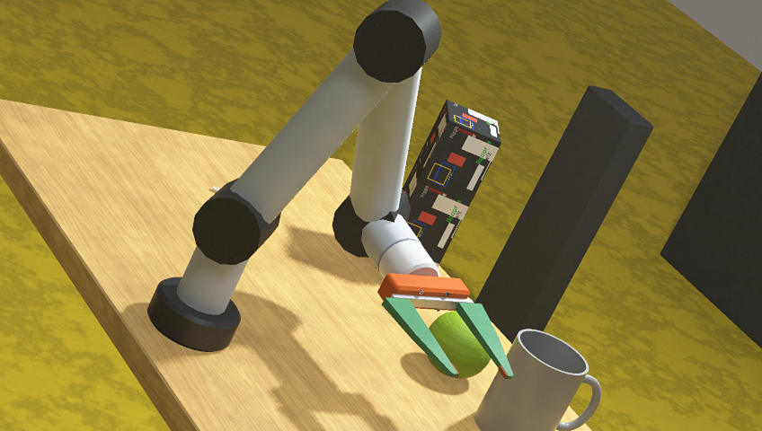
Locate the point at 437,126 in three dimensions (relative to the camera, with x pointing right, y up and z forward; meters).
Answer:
(0.067, 0.106, 2.244)

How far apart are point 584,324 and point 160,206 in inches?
89.48

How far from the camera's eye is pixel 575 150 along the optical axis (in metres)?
3.405

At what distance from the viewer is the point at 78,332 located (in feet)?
10.610

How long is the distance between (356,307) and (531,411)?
0.888 ft

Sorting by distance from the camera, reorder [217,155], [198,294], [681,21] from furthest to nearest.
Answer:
1. [681,21]
2. [217,155]
3. [198,294]

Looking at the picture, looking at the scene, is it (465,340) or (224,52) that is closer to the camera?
(465,340)

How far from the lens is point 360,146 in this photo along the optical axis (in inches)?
74.77

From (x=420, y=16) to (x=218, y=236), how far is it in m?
0.294

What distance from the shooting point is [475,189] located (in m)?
2.221

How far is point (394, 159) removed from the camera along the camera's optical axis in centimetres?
189.8

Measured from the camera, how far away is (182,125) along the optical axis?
4296 mm

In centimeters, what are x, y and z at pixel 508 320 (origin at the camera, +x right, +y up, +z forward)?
(23.5, -19.4, 348.8)

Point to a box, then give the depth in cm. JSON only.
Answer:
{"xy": [449, 175], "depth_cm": 221.4}

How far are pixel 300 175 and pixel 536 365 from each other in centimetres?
33.6

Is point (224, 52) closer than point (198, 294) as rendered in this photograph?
No

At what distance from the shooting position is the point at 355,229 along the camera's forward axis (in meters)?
1.993

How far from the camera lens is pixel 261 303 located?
6.683 feet
